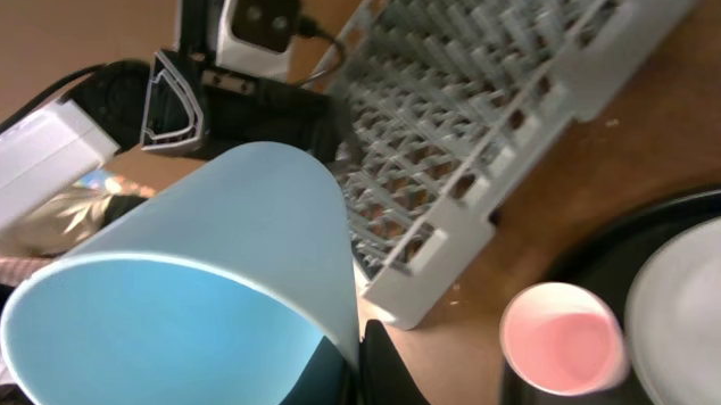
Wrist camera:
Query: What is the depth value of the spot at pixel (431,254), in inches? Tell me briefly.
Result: From the lens, the spot at pixel (431,254) is about 16.0 in away.
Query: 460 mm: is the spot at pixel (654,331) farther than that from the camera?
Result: no
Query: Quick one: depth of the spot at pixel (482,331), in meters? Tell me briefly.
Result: The distance from the camera to the spot at pixel (482,331) is 0.394 m.
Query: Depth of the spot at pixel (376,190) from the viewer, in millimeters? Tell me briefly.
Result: Looking through the camera, the spot at pixel (376,190) is about 579 mm away.
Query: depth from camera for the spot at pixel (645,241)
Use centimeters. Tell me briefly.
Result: From the lens, the spot at pixel (645,241) is about 32.2 cm away.
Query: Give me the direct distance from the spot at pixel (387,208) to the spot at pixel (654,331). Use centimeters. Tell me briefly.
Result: The distance from the spot at pixel (387,208) to the spot at pixel (654,331) is 33.4 cm.
